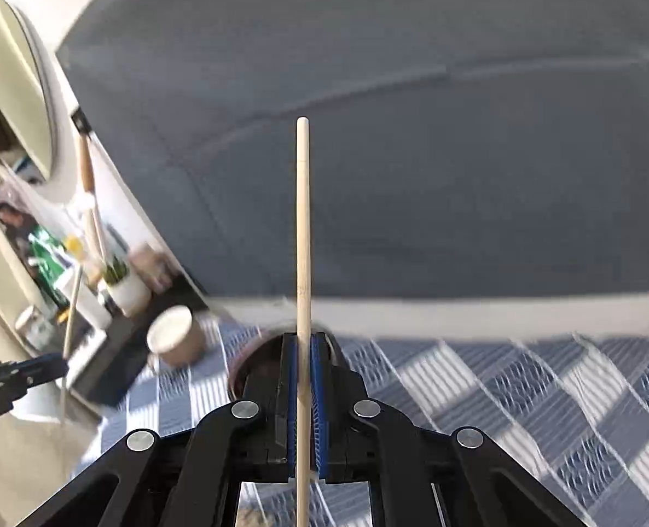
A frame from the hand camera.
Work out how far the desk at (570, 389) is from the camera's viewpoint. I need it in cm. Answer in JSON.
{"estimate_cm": 29.1}
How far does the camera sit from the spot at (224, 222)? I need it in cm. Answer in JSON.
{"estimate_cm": 52.3}
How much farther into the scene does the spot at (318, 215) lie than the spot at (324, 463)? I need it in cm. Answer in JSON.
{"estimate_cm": 37.8}
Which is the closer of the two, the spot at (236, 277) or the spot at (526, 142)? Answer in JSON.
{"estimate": "spot at (526, 142)"}
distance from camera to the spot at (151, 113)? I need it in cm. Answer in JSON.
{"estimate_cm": 41.8}
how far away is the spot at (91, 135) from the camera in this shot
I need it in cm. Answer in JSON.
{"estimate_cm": 50.4}
